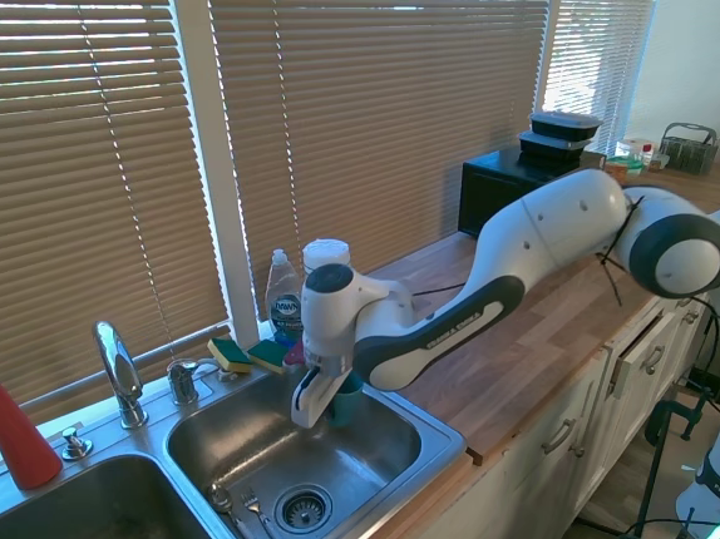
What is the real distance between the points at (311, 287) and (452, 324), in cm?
21.4
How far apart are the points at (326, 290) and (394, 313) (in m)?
0.11
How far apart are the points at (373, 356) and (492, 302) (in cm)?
17.7
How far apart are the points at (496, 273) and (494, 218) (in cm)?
9.1
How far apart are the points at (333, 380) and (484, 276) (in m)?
0.34
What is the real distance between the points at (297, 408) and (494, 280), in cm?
37.1
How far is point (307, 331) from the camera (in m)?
0.78
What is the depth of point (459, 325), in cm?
67.9
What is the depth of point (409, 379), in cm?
72.1
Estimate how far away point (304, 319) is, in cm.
77.4
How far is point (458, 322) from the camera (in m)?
0.68
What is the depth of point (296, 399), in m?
0.80
